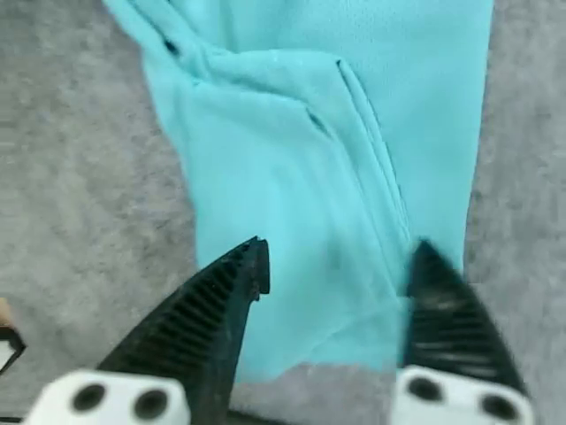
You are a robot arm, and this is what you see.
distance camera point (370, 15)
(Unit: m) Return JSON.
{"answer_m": 0.140}

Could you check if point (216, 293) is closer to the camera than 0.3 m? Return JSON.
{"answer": true}

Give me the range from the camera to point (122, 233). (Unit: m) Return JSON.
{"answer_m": 0.195}

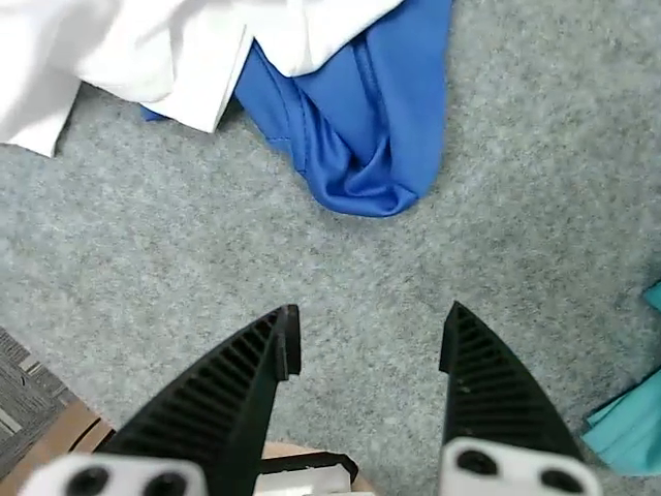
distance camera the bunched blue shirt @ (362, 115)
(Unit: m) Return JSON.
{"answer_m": 0.204}

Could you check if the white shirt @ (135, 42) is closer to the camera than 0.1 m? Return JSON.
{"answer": false}

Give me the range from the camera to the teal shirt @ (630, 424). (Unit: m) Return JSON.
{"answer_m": 0.244}

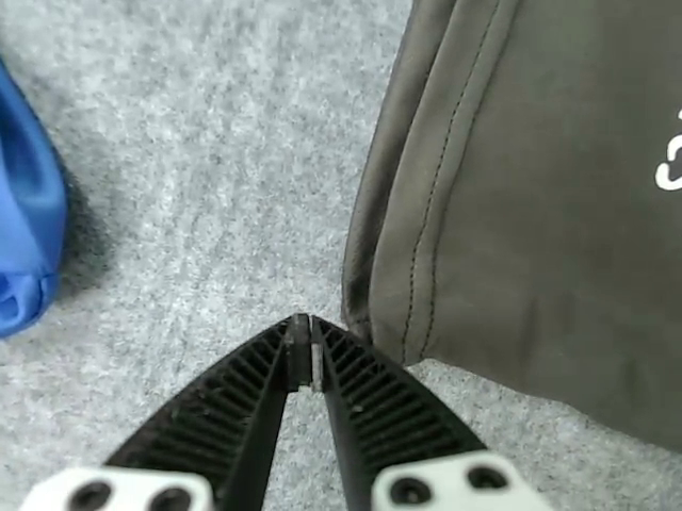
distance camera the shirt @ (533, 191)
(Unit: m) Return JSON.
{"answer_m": 0.145}

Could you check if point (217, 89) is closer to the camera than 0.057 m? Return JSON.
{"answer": false}

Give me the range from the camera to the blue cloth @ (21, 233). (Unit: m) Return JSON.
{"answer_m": 0.124}

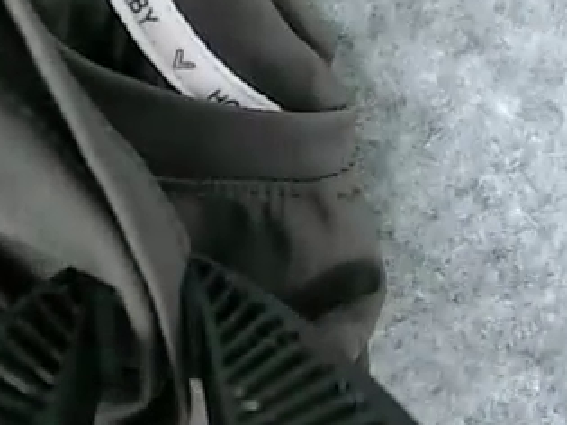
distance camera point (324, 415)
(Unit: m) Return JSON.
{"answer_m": 0.094}

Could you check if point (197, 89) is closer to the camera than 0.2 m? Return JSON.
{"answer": true}

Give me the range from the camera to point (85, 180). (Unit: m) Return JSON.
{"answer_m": 0.114}

